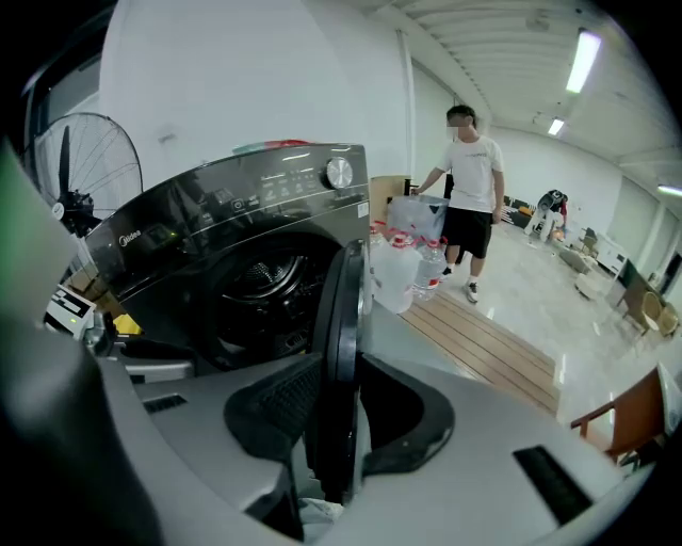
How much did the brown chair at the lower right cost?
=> I can't tell what the chair cost from the photo.
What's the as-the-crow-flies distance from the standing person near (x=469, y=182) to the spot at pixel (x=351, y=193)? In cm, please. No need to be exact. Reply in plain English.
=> I get 129 cm.
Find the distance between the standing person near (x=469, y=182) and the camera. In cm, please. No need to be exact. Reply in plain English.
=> Estimated at 97 cm.
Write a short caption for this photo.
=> A gripper holds the open door of a dark front-loading machine while a man in a white T-shirt stands nearby.
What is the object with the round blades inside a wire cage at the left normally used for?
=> Blowing air to cool people
